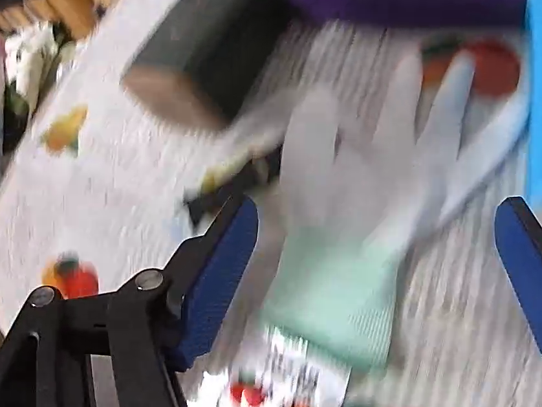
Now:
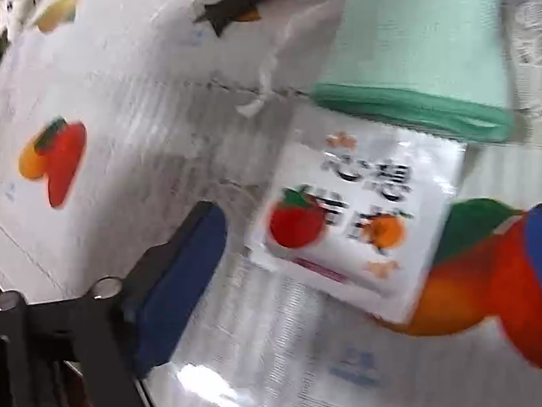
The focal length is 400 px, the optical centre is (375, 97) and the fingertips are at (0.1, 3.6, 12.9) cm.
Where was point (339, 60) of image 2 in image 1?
[276, 298]
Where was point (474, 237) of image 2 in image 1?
out of view
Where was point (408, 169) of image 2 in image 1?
[317, 378]
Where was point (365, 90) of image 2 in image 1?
[292, 323]
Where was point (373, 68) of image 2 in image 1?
[298, 308]
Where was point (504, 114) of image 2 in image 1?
[379, 362]
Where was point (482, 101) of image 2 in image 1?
[366, 352]
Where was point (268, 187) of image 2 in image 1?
[229, 367]
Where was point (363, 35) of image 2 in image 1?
[294, 282]
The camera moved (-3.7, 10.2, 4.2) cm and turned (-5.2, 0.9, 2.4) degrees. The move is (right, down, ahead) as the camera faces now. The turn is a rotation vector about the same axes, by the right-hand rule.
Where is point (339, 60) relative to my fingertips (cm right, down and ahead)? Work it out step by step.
Same point in image 1: (276, 298)
Lens distortion: too large to triangulate
Depth by eye ≈ 14.7 cm
Right of the camera = (x − centre x) × depth ÷ focal length = (339 − 375) × 14.7 ÷ 400 = -1.3 cm
Down from the camera = (y − centre y) × depth ÷ focal length = (60 − 97) × 14.7 ÷ 400 = -1.4 cm
From the fingertips = (right, down, depth) − fingertips = (-1.3, -1.4, 14.7) − (0.1, 3.6, 12.9) = (-1.4, -5.0, 1.8) cm
Between the fingers? no
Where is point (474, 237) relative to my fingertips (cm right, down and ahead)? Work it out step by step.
Same point in image 1: out of view, so can't triangulate
Depth by eye ≈ 11.6 cm
Right of the camera ≈ 3.1 cm
Down from the camera ≈ 4.4 cm
From the fingertips = (right, down, depth) − fingertips = (3.1, 4.4, 11.6) − (0.1, 3.6, 12.9) = (3.0, 0.8, -1.3) cm
Between the fingers? maybe
